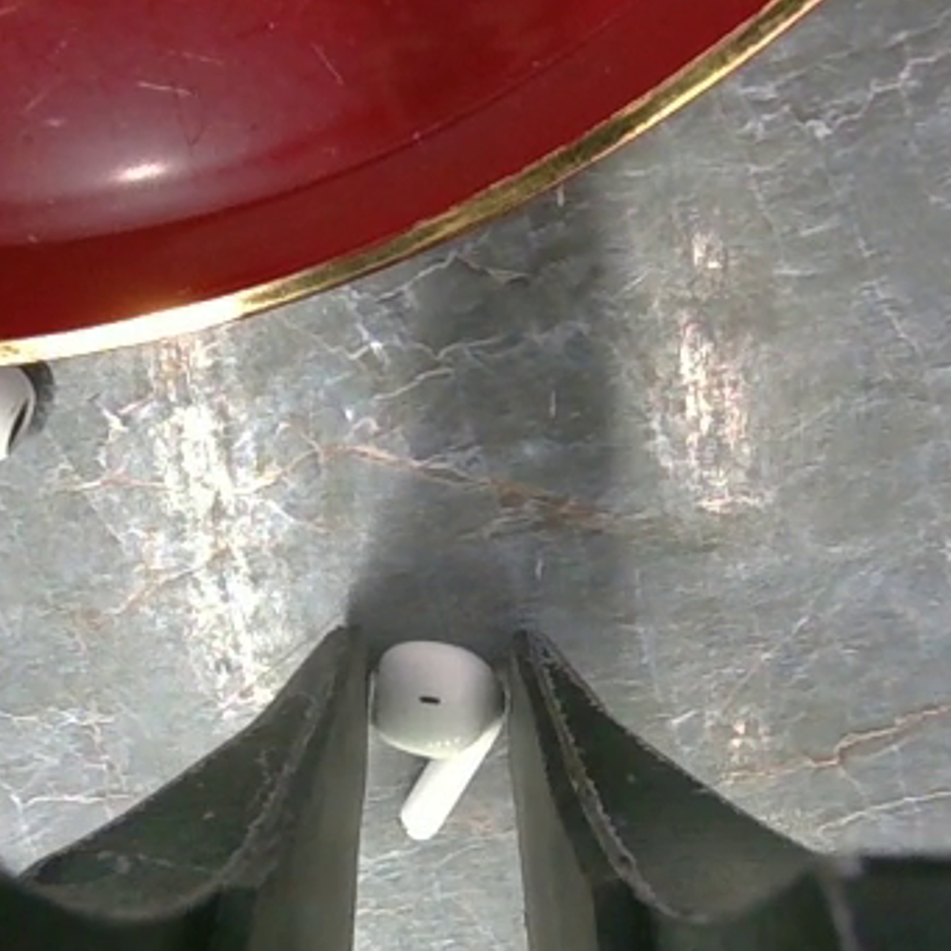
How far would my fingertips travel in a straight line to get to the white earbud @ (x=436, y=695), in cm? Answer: I'd put it at 0.5 cm.
